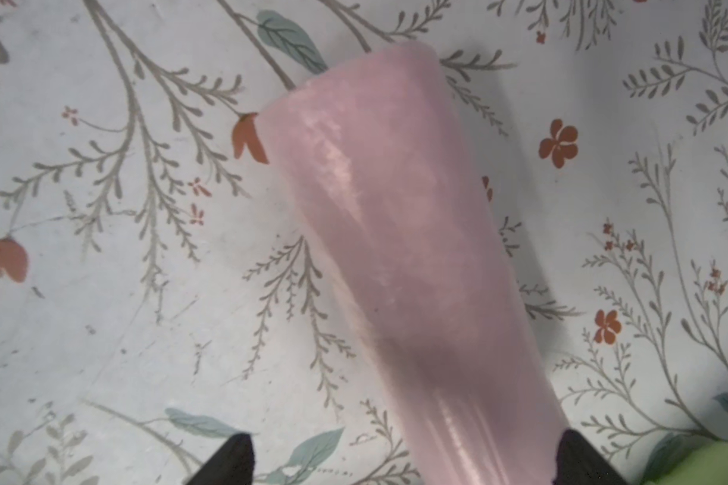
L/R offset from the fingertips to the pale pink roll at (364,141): left: 8 mm
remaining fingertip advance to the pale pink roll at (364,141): 25 mm
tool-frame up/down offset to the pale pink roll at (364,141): up: 63 mm
